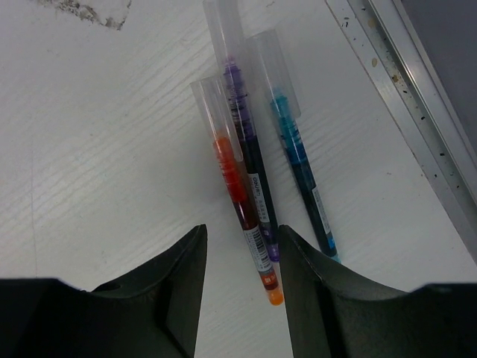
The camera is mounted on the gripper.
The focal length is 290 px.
tool tip to the aluminium rail seen at <417, 83>, distance please
Answer in meters. -> approx. 0.121 m
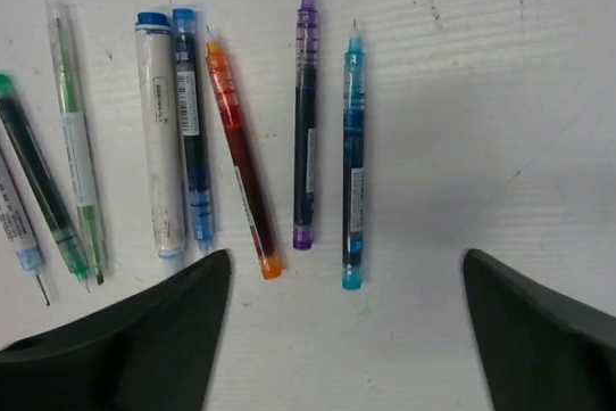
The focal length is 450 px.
tool tip to the teal pen, distance please
Answer in meters. -> approx. 0.059 m
